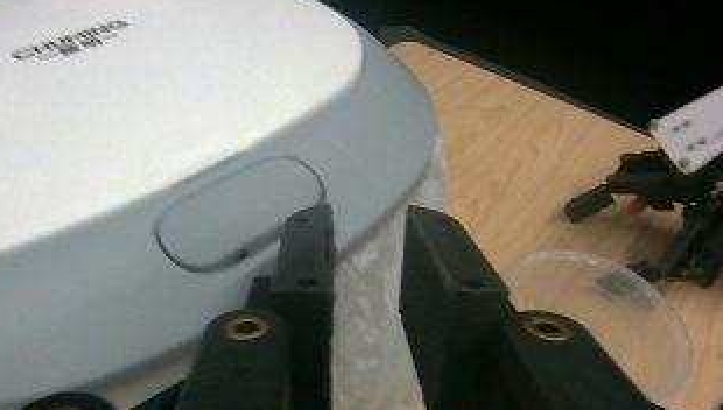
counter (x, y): (528, 152)
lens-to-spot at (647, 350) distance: 13.0 inches
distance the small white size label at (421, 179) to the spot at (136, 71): no small white size label visible
